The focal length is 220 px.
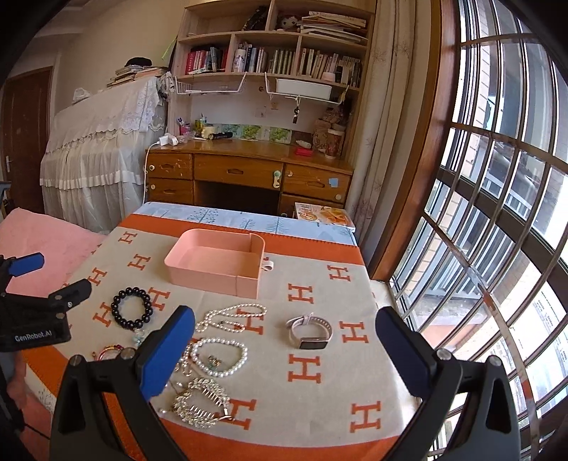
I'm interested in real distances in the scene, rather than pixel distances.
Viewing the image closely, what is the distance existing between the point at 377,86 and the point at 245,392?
113.8cm

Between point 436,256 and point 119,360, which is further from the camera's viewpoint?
point 436,256

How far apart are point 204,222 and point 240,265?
199mm

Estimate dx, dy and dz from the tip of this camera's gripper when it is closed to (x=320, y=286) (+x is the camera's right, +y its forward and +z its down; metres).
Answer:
(0.068, 0.289, 0.046)

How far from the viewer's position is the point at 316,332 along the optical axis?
329mm

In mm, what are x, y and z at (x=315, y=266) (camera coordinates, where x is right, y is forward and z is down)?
(67, 466, 49)

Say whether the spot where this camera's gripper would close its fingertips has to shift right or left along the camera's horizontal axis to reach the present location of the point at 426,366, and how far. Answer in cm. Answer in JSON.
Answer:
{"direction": "right", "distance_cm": 5.0}

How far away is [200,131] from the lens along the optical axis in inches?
51.14

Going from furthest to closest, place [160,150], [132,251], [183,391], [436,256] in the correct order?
[160,150], [436,256], [132,251], [183,391]

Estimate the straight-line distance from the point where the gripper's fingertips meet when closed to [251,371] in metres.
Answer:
0.20

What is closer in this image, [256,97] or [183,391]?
[183,391]

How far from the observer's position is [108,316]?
0.886ft

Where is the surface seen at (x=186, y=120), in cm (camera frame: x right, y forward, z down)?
(-72.8, 129.2, -91.9)

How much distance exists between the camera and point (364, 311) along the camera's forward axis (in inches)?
14.77

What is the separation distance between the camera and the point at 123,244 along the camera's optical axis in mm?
427

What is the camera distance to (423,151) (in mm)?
642

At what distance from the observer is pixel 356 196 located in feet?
3.46

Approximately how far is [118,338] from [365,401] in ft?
1.26

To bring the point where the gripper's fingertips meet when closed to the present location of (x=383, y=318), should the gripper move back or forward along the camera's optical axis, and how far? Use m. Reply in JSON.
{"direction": "back", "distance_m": 0.035}

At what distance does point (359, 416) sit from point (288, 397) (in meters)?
0.10

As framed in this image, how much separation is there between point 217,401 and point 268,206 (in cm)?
120.4

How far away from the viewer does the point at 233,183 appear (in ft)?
3.60

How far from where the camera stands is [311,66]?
3.269 feet

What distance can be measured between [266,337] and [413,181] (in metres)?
0.77

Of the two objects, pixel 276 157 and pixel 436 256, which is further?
pixel 276 157

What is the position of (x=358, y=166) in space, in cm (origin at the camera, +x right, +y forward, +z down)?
(35.8, 96.7, -38.0)

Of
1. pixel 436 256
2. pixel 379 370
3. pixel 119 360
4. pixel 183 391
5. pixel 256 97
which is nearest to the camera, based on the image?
pixel 119 360
